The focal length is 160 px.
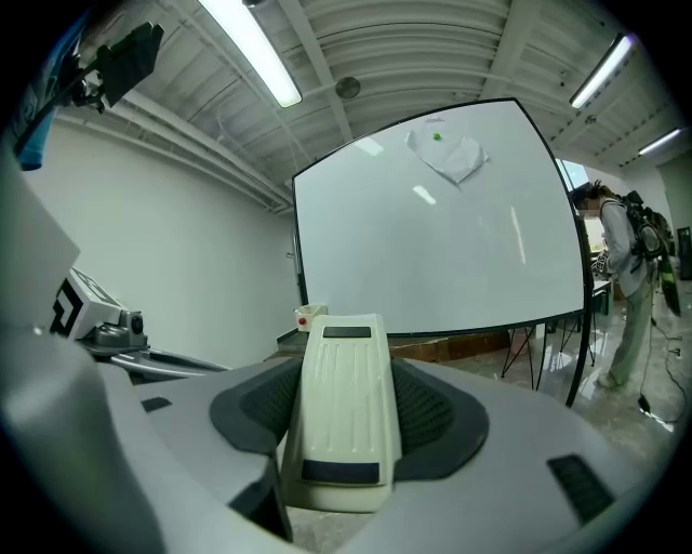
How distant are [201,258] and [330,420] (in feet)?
6.682

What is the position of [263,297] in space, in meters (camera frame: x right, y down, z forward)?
(-1.230, 0.306, 2.225)

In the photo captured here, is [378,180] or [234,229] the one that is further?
[234,229]

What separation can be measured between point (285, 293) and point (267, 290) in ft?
1.414

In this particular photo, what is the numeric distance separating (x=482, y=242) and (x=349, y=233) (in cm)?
49.3

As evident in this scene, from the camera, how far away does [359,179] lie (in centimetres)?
63.8

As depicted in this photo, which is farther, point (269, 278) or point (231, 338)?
point (269, 278)

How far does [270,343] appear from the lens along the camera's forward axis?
2.218 meters

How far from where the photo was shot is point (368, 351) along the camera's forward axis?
0.095 meters

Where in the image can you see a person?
(624, 280)

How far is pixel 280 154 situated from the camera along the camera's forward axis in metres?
1.734

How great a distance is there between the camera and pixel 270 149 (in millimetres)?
1626

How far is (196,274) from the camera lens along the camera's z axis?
131.9 centimetres

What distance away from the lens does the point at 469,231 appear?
1.491ft

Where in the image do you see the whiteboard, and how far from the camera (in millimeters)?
(433, 215), 510 millimeters

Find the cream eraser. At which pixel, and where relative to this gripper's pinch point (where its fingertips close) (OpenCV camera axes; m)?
(341, 412), offset (0.004, 0.013, -0.041)

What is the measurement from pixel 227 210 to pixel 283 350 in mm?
2122

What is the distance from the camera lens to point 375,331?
104 mm

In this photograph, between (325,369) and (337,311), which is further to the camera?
(337,311)

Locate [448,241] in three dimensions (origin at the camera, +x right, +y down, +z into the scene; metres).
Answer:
(0.335, -0.114, 0.491)
